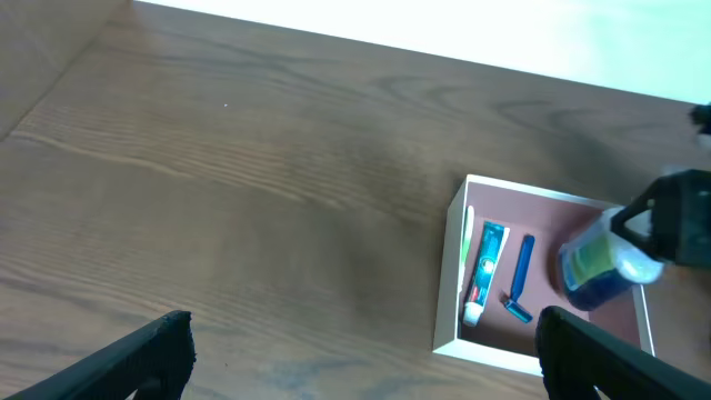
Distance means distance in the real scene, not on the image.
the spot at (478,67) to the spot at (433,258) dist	38.3 cm
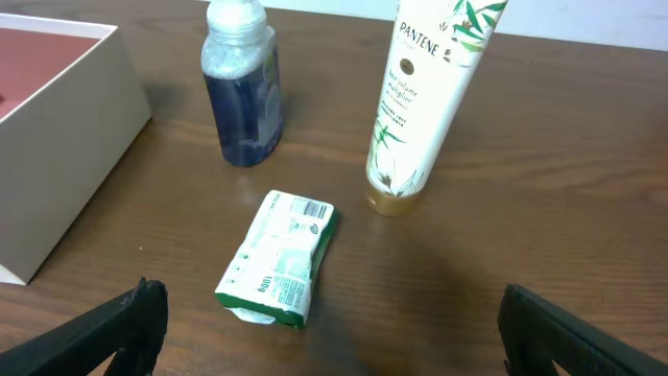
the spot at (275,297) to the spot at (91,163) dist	19.5 cm
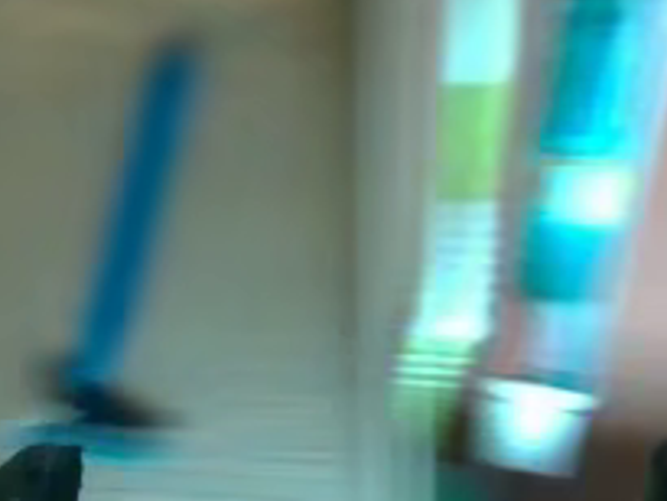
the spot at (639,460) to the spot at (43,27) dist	20.4 cm
